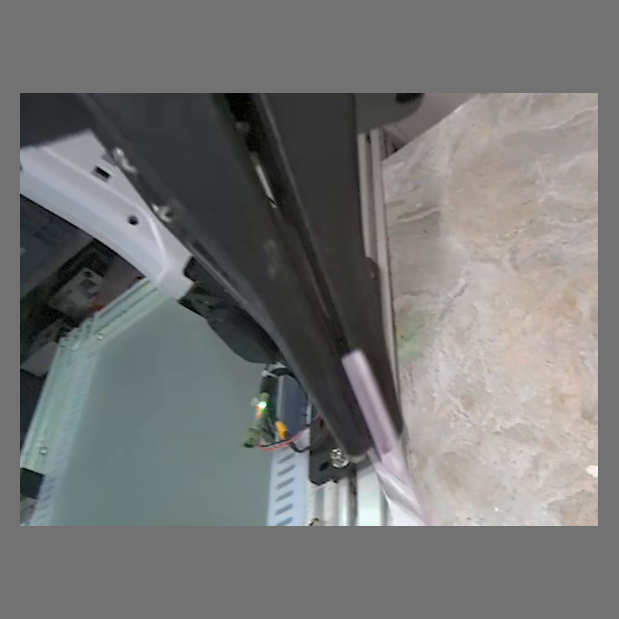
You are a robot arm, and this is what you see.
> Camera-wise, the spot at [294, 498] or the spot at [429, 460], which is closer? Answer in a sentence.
Of the spot at [294, 498] and the spot at [429, 460], the lower depth value goes to the spot at [429, 460].
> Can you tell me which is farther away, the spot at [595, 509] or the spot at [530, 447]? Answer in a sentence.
Between the spot at [530, 447] and the spot at [595, 509], the one that lies farther from the camera is the spot at [530, 447].
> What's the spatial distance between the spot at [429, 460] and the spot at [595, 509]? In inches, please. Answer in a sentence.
The segment joining the spot at [429, 460] and the spot at [595, 509] has a length of 5.2 inches.
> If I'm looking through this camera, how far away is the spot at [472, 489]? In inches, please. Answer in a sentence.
The depth of the spot at [472, 489] is 14.1 inches.
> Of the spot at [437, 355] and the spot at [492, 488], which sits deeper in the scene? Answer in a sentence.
Looking at the spot at [437, 355] and the spot at [492, 488], the one further back is the spot at [437, 355].
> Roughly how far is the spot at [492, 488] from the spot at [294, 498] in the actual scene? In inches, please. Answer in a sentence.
A string stretched from the spot at [492, 488] to the spot at [294, 498] would measure 6.9 inches.
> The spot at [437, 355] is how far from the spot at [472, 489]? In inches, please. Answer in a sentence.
In the real scene, the spot at [472, 489] and the spot at [437, 355] are separated by 4.6 inches, point to point.
